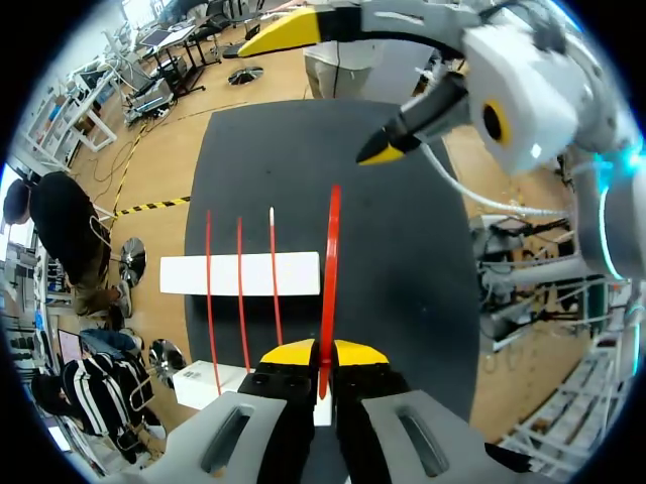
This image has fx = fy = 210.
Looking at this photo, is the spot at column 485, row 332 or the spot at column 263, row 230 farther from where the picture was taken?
the spot at column 485, row 332

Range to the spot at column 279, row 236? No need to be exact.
roughly 17 inches

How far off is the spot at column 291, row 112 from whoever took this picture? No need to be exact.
roughly 19 inches

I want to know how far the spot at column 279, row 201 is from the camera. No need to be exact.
roughly 17 inches

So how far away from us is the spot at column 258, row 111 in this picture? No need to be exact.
roughly 19 inches

